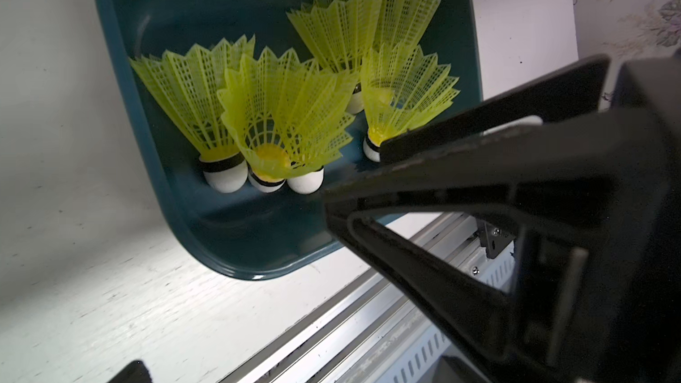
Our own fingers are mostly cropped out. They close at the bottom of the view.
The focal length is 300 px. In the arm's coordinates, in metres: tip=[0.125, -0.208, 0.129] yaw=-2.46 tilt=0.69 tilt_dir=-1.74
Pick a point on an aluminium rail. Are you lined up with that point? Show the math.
Aluminium rail: at (290, 355)
Where the gripper would land if lowered straight down: (202, 281)
Offset right in the picture ≈ 0.066 m
Offset up in the picture ≈ -0.064 m
Picture right, in the arm's axes = (cos(yaw), sin(yaw)) = (cos(-2.46), sin(-2.46)) = (-0.777, -0.630)
Picture up, in the arm's axes = (-sin(yaw), cos(yaw)) = (0.630, -0.777)
Move = offset right · picture right + offset up · picture up = 0.066 · (-0.777, -0.630) + (-0.064) · (0.630, -0.777) = (-0.092, 0.008) m
Target = tip + move = (0.125, -0.208) + (-0.092, 0.008) = (0.033, -0.200) m
Length of the move = √((-0.092)² + 0.008²) = 0.092 m
Lined up (within 0.02 m)? 0.092 ≥ 0.02, so no
